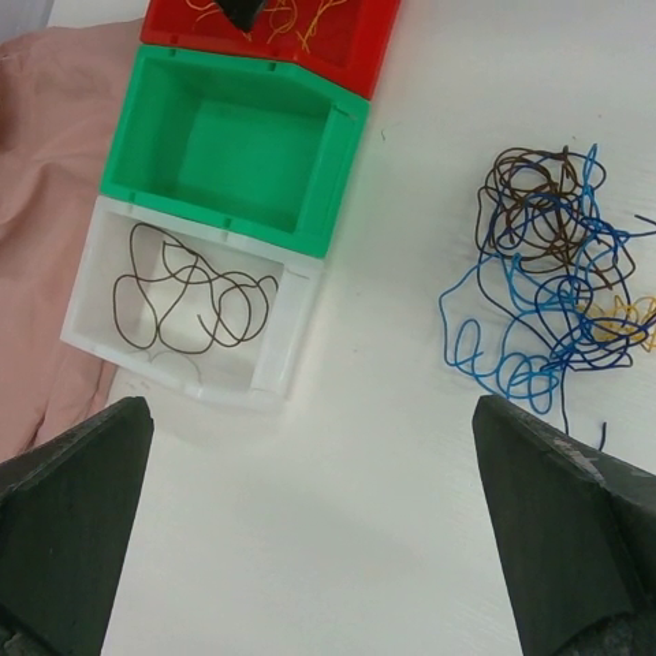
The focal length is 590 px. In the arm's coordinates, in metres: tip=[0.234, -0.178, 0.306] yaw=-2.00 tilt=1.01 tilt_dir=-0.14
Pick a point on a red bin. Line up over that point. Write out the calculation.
Red bin: pixel (327, 34)
Going straight down, the gripper lands at: (486, 381)
Error right in the picture ~ -0.098 m
Error up in the picture ~ 0.251 m
Picture right, in the arm's axes = (cos(yaw), sin(yaw)) = (cos(-2.00), sin(-2.00)) = (-0.416, -0.909)
Picture up, in the arm's axes = (-sin(yaw), cos(yaw)) = (0.909, -0.416)
Move = error right * picture right + error up * picture up = -0.098 * (-0.416, -0.909) + 0.251 * (0.909, -0.416) = (0.269, -0.015) m
New position = tip + move = (0.234, -0.178) + (0.269, -0.015) = (0.503, -0.193) m
Distance to move = sqrt(0.269**2 + (-0.015)**2) = 0.269 m
Lined up before moving (within 0.02 m)? 0.269 >= 0.02, so no
